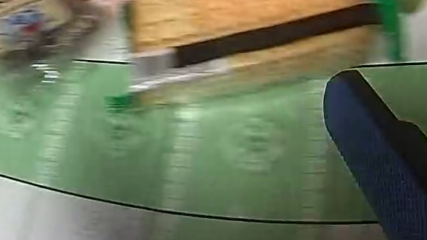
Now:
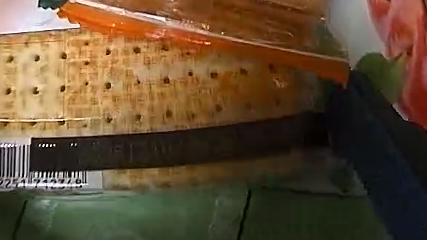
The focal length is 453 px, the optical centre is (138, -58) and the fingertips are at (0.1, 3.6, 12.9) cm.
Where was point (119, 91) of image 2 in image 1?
[228, 9]
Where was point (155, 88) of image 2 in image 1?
[252, 3]
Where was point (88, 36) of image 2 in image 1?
out of view
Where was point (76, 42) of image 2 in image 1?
out of view
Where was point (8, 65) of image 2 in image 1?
[148, 7]
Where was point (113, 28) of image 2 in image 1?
out of view
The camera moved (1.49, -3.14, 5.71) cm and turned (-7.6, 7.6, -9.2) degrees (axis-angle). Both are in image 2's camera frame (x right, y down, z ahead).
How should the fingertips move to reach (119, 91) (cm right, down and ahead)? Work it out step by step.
In image 1: (228, 9)
Lens distortion: small
Corrected for the turn = (228, 9) rotated by (7.6, -7.6, 9.2) degrees = (160, -44)
Shift in y = -44 - 91 = -135 px
Pixels from centre = -44 - (-58) = 14 px
Depth = (focal length * move down - pixels from centre * move ahead) / shift = (453 * (-3.14) - 14 * 5.71) / (-135) = (-1422.42 - 79.94) / (-135) = -1502.36 / (-135) = 11.1 cm
Right of the camera: about -0.5 cm
Down from the camera: about 3.8 cm
From the fingertips = (right, down, depth) - fingertips = (-0.5, 3.8, 11.1) - (0.1, 3.6, 12.9) = (-0.6, 0.2, -1.8) cm
Between the fingers? yes
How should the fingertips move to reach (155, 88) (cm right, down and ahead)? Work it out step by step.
In image 1: (252, 3)
Lens distortion: small
Corrected for the turn = (252, 3) rotated by (7.6, -7.6, 9.2) degrees = (183, -46)
Shift in y = -46 - 88 = -134 px
Pixels from centre = -46 - (-58) = 12 px
Depth = (focal length * move down - pixels from centre * move ahead) / shift = (453 * (-3.14) - 12 * 5.71) / (-134) = (-1422.42 - 68.52) / (-134) = -1490.94 / (-134) = 11.1 cm
Right of the camera = (x - centre x) * depth / focal length = (155 - 138) * 11.1 / 453 = 0.4 cm
Down from the camera = (y - centre y) * depth / focal length = (88 - (-58)) * 11.1 / 453 = 3.6 cm
From the fingertips = (right, down, depth) - fingertips = (0.4, 3.6, 11.1) - (0.1, 3.6, 12.9) = (0.3, 0.0, -1.8) cm
Between the fingers? yes
